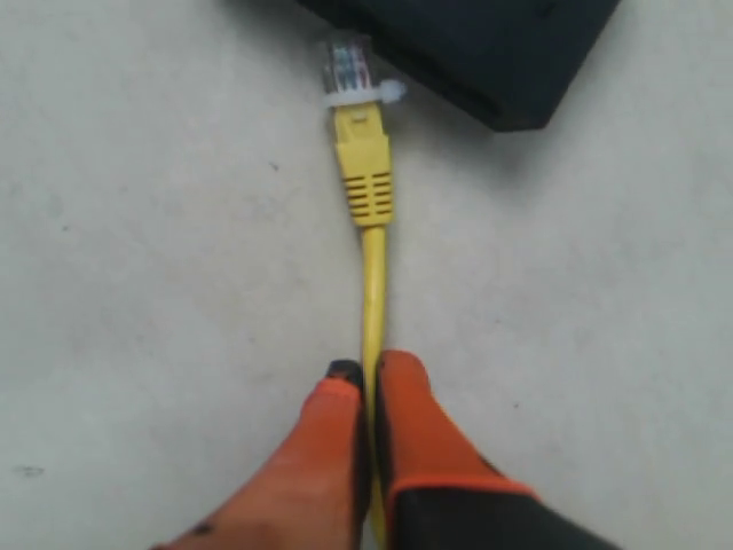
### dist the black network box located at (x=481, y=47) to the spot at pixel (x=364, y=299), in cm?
5.6 cm

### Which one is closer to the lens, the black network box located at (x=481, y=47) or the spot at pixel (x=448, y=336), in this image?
The black network box located at (x=481, y=47)

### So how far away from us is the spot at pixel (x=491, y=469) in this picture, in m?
0.076 m

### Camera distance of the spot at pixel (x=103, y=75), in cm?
11.9 cm

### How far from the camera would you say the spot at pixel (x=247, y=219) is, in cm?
12.8 cm

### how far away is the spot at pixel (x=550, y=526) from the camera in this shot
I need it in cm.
6.1 cm

